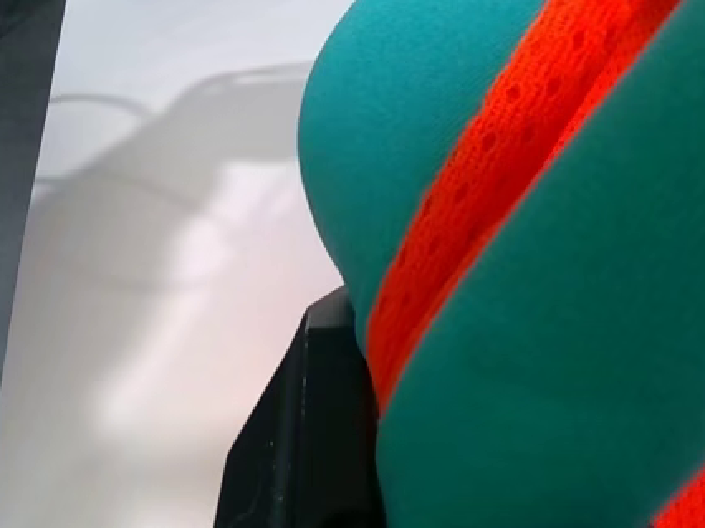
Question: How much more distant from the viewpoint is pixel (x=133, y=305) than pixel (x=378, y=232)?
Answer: Just about 9.8 inches.

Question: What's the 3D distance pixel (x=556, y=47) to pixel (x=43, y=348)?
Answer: My estimate is 11.7 inches.

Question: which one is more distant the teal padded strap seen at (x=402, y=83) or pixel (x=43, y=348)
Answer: The farther one is pixel (x=43, y=348).

